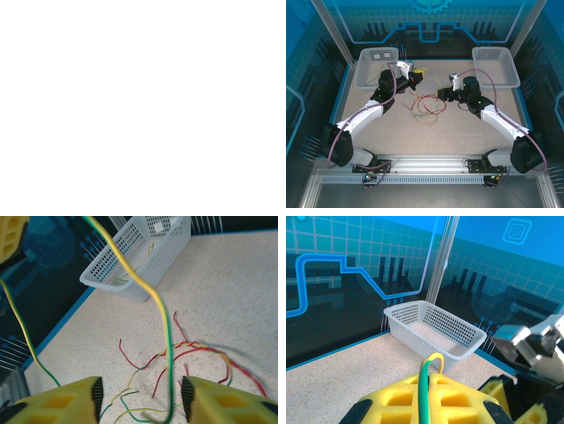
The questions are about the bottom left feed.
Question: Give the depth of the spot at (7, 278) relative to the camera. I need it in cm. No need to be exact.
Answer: Around 56 cm.

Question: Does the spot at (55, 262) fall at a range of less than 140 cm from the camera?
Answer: Yes.

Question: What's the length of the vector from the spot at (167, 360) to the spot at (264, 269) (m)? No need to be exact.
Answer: About 0.27 m.

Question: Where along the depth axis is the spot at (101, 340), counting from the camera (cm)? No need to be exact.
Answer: 49 cm from the camera.

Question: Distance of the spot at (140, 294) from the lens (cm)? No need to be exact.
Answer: Looks like 45 cm.

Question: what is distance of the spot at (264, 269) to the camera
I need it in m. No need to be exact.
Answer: Around 0.35 m.

